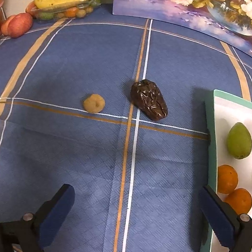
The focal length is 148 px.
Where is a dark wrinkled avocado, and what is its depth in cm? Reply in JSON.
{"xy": [148, 99], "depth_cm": 16.9}
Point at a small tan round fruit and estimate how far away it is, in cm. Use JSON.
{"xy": [93, 103], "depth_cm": 17.0}
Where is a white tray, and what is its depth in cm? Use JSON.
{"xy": [209, 116], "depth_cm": 18.4}
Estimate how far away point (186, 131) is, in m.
0.189
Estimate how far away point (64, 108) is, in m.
0.181
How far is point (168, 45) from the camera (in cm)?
23.9
